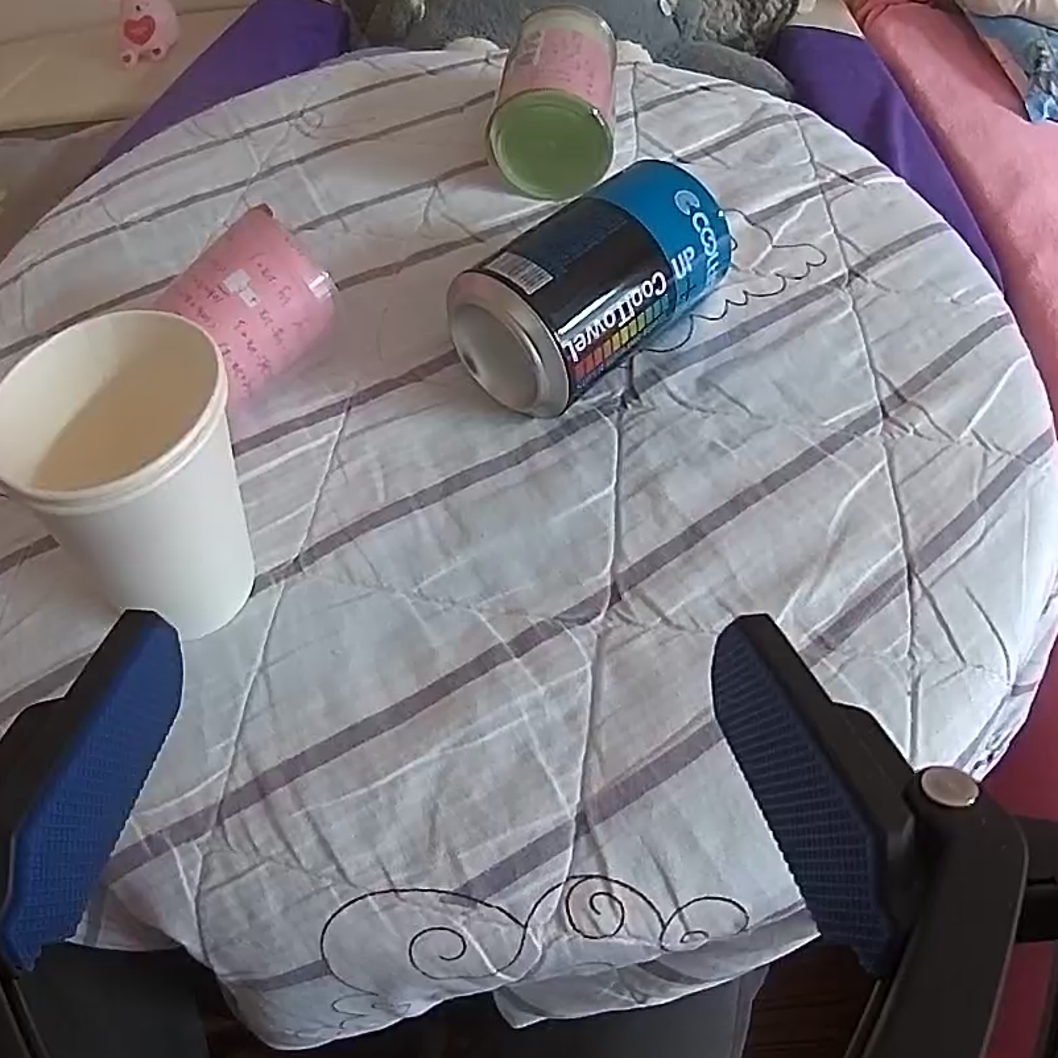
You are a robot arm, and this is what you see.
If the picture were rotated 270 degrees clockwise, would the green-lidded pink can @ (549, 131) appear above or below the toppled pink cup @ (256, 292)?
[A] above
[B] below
A
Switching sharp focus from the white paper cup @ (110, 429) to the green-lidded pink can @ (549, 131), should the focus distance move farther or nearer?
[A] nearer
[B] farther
B
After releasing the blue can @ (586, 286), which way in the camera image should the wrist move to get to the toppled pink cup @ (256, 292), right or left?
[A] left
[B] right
A
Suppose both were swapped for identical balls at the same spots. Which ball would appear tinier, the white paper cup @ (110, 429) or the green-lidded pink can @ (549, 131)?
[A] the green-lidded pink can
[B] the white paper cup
A
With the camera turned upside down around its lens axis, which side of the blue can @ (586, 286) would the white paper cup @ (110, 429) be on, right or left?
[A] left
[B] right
B
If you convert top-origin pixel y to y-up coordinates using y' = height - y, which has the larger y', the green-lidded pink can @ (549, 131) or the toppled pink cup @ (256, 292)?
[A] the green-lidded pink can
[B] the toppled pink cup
A
